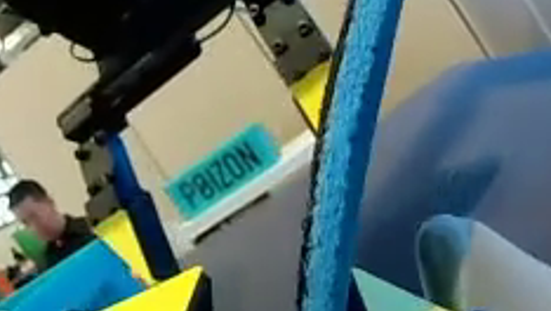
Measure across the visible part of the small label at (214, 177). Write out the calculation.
True span: about 43.1 cm
Opposite edges: (175, 202), (275, 139)
Span in the image = sqrt((275 - 175)^2 + (202 - 139)^2) = 118 px
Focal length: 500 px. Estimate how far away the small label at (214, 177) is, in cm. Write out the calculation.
Distance = focal length * true span / span in the image = 500 * 43.1 / 118 = 182.6 cm
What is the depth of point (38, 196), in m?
1.804
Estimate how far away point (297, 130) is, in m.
2.256
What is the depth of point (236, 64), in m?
2.295
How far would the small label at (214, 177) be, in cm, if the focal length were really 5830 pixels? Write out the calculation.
Distance = focal length * true span / span in the image = 5830 * 43.1 / 118 = 2129.4 cm
